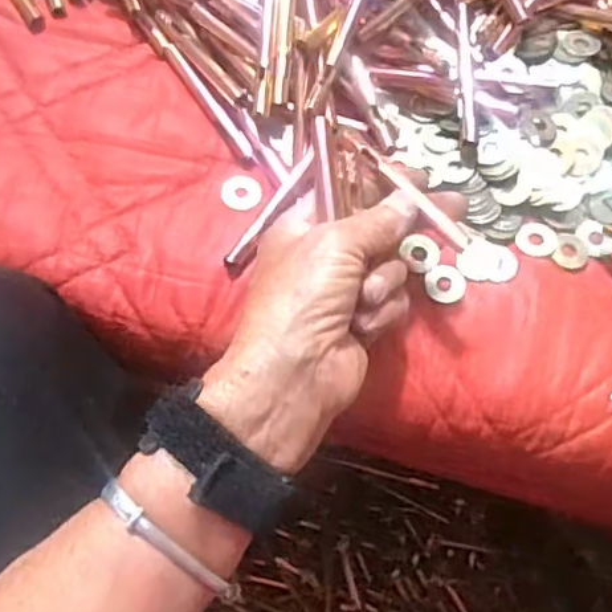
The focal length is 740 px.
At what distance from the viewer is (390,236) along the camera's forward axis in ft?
1.115

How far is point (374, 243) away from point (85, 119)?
201mm

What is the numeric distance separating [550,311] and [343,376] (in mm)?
142

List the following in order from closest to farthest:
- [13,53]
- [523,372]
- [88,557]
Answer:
[88,557]
[523,372]
[13,53]

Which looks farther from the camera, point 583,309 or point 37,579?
point 583,309

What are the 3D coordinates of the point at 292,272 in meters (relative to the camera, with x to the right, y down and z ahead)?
(-0.006, -0.014, 0.311)

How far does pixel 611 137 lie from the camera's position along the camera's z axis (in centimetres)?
41.8

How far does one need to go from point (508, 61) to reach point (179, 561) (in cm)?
33.1

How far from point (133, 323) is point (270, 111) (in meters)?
0.138

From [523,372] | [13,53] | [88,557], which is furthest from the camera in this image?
[13,53]

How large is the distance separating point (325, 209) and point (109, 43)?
0.195 m

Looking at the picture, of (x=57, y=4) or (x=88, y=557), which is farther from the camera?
(x=57, y=4)

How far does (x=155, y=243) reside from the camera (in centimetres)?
39.5

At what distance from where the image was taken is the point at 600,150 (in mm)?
418

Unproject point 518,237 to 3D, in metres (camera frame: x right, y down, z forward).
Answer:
(0.117, -0.038, 0.416)

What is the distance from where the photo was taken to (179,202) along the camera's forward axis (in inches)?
16.07

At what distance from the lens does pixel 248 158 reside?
418 mm

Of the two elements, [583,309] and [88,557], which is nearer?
[88,557]

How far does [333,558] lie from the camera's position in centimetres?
64.1

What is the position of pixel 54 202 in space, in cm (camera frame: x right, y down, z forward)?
(-13.7, -5.7, 39.8)

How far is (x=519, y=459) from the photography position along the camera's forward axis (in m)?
0.394

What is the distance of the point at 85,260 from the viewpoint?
389mm

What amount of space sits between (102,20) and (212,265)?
182 millimetres
